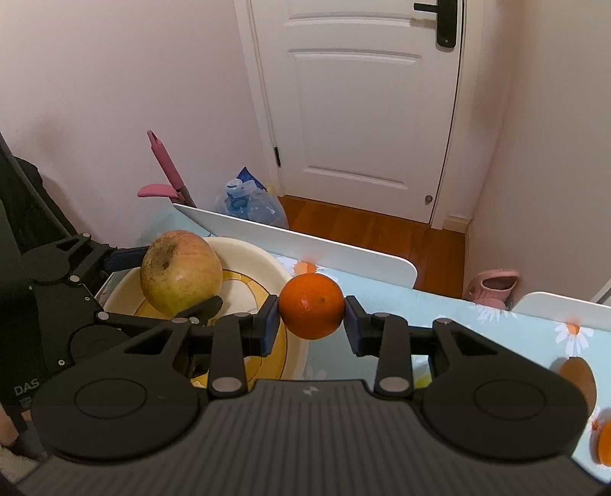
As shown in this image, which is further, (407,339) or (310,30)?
(310,30)

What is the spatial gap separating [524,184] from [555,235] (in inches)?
9.93

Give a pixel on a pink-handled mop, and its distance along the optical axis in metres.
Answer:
(167, 163), 0.409 metres

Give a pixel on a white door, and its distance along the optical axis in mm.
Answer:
[359, 107], 990 mm

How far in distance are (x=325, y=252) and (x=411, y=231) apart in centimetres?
112.3

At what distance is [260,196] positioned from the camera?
2.951ft

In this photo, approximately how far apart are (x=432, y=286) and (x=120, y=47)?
135.4 centimetres

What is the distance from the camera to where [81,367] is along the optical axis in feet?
0.16

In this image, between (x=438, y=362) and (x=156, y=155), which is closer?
(x=438, y=362)

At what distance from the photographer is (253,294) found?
249 millimetres

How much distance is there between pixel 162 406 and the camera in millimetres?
45

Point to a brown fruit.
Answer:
(578, 377)

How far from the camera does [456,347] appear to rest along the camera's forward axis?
0.07 meters

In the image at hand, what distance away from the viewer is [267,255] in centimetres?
24.1

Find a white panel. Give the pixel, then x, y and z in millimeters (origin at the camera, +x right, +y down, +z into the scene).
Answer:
(305, 244), at (-4, 6, 254)

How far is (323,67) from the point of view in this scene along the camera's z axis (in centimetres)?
91.8

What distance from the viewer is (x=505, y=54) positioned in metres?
0.61

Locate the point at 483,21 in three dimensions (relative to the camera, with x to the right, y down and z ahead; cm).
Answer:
(53.5, -66.6, 56.2)

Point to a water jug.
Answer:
(251, 206)

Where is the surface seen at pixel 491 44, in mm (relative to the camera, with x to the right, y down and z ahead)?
(574, -612, 605)

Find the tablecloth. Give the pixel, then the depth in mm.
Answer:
(438, 309), 225 mm

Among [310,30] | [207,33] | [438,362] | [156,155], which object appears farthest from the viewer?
[310,30]

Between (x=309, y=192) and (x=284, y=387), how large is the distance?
1.40 metres
